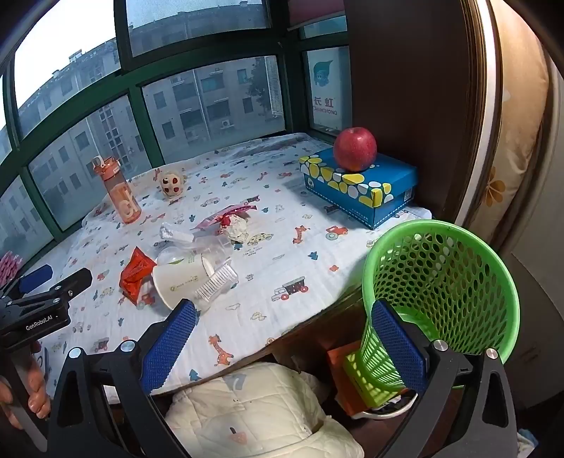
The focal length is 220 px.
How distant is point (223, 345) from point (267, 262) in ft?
0.52

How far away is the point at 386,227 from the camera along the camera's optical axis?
0.38m

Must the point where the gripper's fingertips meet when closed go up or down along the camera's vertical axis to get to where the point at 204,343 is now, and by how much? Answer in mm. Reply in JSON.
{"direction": "down", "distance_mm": 107}

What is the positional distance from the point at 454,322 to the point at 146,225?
0.79 meters

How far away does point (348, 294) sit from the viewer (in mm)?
300

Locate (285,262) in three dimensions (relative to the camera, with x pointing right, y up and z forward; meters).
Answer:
(0.006, -0.037, 0.358)

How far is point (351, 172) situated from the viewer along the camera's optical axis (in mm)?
384

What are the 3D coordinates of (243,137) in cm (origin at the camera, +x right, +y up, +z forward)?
(-16.2, 43.9, 85.2)

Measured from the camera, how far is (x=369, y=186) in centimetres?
33.5

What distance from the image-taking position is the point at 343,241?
1.213ft

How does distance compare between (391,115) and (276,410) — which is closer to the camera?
(276,410)

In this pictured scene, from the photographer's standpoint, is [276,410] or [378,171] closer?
[276,410]

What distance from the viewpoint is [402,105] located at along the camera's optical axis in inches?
12.91

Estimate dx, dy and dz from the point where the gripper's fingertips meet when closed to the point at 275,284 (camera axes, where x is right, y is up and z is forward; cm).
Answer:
(-1.0, -3.1, 19.9)

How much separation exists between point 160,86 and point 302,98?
1.937 ft

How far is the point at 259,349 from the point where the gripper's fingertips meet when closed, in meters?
0.17

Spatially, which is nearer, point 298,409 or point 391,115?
point 298,409

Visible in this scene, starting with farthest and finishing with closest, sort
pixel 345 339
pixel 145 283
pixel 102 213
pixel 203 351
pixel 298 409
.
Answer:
1. pixel 102 213
2. pixel 345 339
3. pixel 145 283
4. pixel 298 409
5. pixel 203 351

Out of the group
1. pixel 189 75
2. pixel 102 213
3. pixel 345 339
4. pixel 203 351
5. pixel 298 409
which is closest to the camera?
pixel 203 351

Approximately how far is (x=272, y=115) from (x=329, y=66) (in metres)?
0.41

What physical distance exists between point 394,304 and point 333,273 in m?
0.23

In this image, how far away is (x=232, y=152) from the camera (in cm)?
78.9

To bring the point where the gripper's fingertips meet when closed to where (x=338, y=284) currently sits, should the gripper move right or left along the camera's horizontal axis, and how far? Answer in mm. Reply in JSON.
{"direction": "right", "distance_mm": 83}

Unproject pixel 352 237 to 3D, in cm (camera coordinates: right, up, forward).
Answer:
(12.6, 0.4, 37.3)

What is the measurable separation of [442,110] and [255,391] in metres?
0.58

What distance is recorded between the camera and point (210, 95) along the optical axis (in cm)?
67.2

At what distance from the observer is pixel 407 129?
13.73 inches
